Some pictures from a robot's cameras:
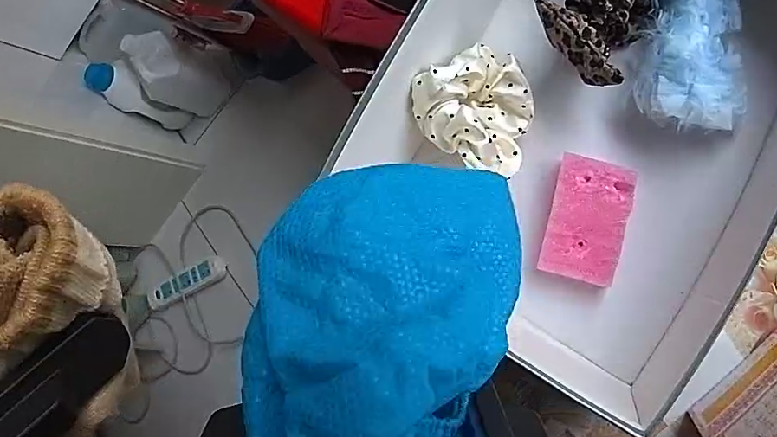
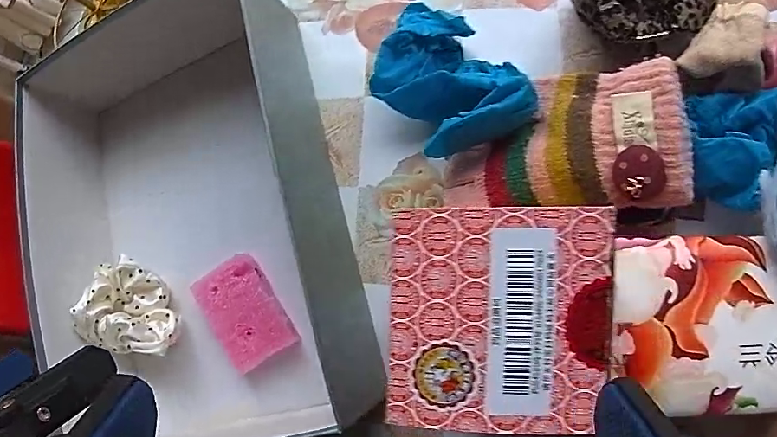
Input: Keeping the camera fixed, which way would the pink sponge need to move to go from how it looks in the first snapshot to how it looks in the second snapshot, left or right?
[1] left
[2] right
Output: [1] left
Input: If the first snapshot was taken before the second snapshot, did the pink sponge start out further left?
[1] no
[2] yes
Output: [1] no
